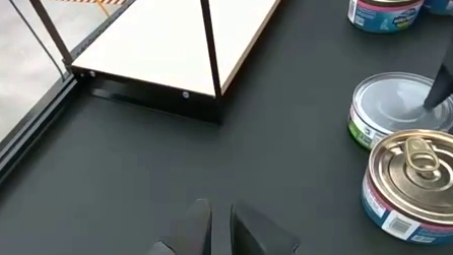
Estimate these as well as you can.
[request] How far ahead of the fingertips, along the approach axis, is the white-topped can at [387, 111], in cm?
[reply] approx. 19.9 cm
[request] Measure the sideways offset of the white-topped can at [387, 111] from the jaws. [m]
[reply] 0.170 m right
